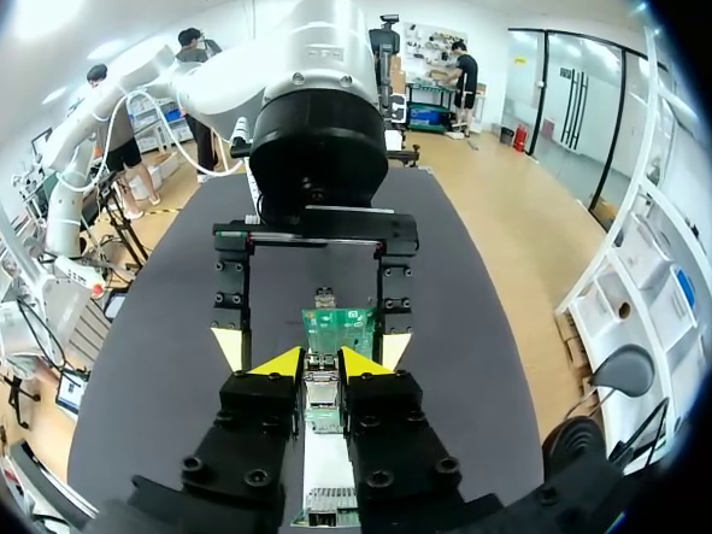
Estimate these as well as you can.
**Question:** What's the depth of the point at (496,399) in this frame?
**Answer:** about 261 mm

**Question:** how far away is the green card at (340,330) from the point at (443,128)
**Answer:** about 3791 mm

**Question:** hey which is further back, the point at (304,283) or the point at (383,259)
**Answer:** the point at (304,283)

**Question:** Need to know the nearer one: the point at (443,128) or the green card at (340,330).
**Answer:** the green card at (340,330)

